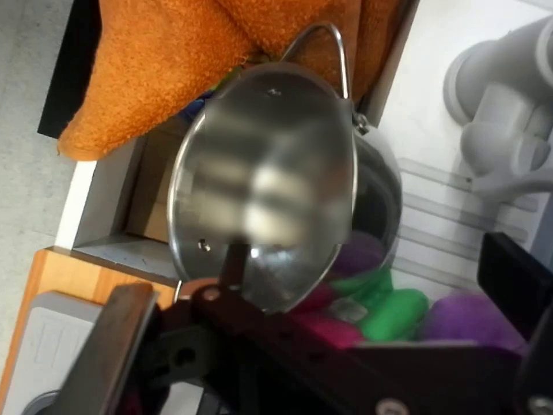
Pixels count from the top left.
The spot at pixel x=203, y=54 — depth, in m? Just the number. 0.209
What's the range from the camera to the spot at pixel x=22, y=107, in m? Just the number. 0.802
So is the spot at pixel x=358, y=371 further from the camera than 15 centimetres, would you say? no
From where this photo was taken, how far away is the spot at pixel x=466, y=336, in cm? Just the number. 18.6
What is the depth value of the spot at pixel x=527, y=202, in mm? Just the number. 229
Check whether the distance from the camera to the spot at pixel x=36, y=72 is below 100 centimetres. yes
